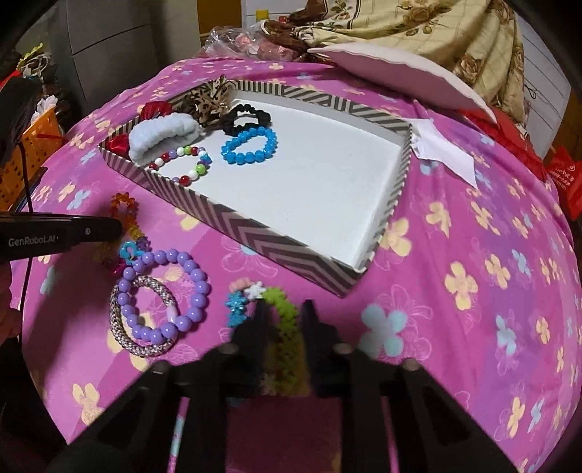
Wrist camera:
pixel (150, 249) camera distance = 6.1 in
pixel (212, 370)-pixel (298, 166) closer to camera = pixel (212, 370)
distance between pixel (443, 190) and pixel (392, 229) = 3.8 in
